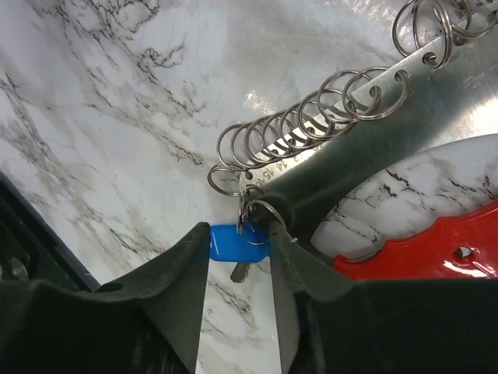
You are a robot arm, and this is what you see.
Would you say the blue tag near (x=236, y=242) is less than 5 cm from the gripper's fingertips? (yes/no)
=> Yes.
